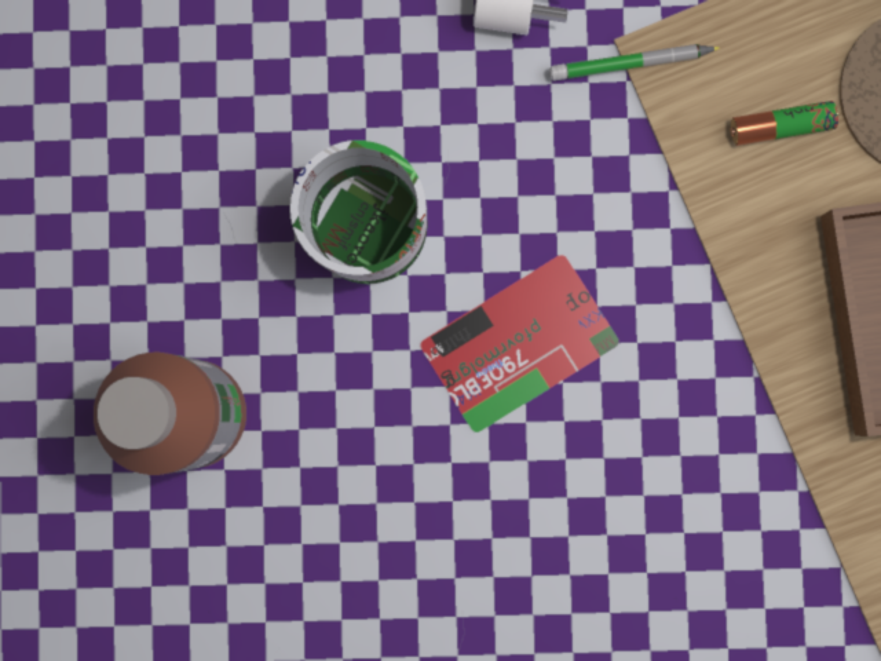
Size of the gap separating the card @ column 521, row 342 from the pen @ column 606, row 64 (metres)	0.09 m
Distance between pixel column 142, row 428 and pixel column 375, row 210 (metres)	0.18 m
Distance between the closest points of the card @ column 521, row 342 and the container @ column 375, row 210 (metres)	0.03 m
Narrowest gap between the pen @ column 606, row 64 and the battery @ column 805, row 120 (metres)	0.03 m
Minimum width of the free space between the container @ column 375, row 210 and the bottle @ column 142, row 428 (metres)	0.07 m
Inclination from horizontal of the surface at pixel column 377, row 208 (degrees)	0°
